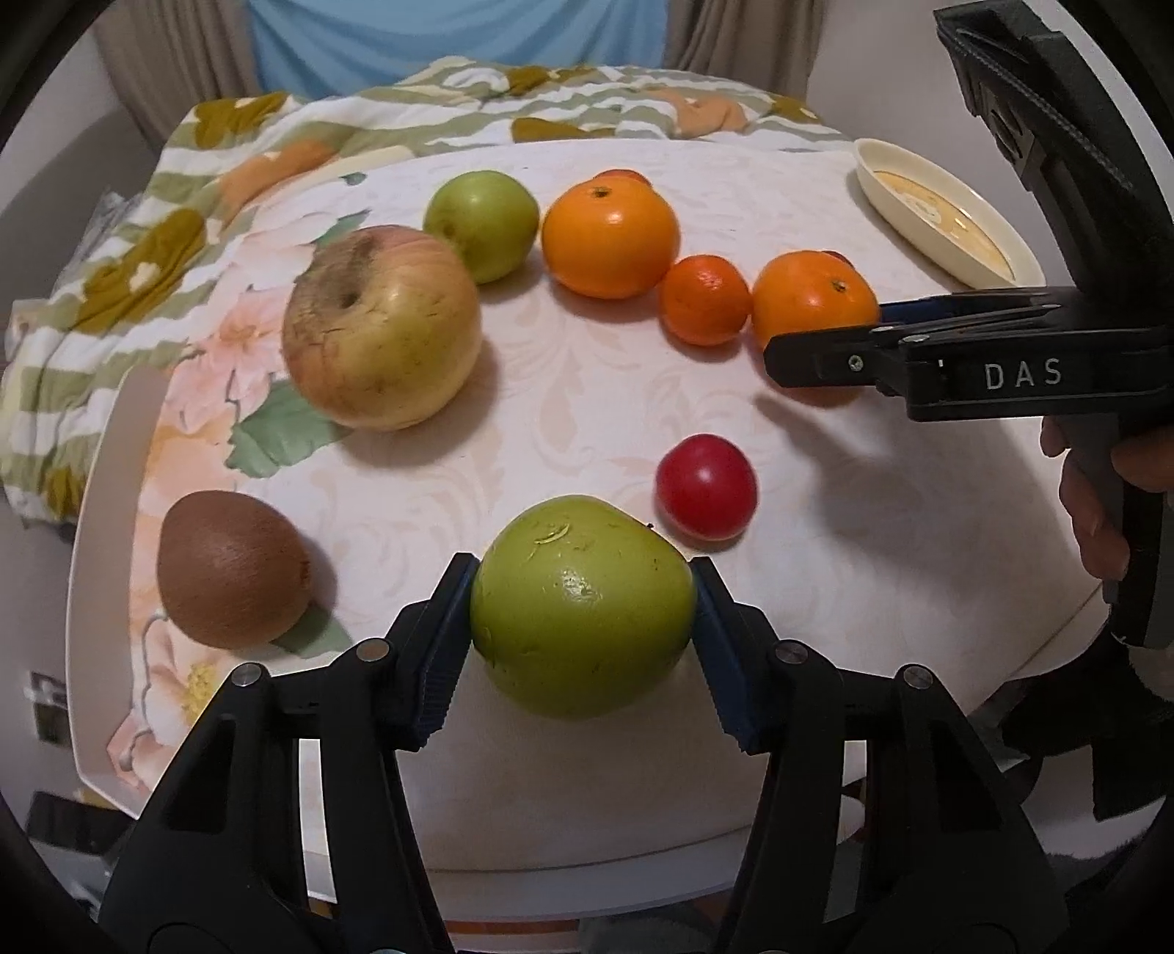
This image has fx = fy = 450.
**Question:** If you scatter-plot the objects' pixel coordinates on matplotlib's default y-up axes without inverting them, which of the big blotched apple @ <382, 326> or the small red fruit @ <706, 486> is plotted lower?
Options: the small red fruit | the big blotched apple
**Answer:** the big blotched apple

**Question:** Suppose a drawer is sized exactly for the big blotched apple @ <382, 326>. Could the small red fruit @ <706, 486> go in it?
Options: yes | no
**Answer:** yes

**Question:** If I tell you to grab whichever is farther right in the image, which do you take, the small red fruit @ <706, 486> or the big blotched apple @ <382, 326>?
Options: the small red fruit | the big blotched apple
**Answer:** the small red fruit

**Question:** If this photo were rotated 90 degrees counterclockwise, would the small red fruit @ <706, 486> be below or above the big blotched apple @ <382, 326>?
Options: below | above
**Answer:** above

**Question:** A time-of-flight sensor at the camera times light round trips. Which gives the shorter round trip: the small red fruit @ <706, 486> or the green apple @ <582, 605>?
Options: the small red fruit | the green apple
**Answer:** the green apple

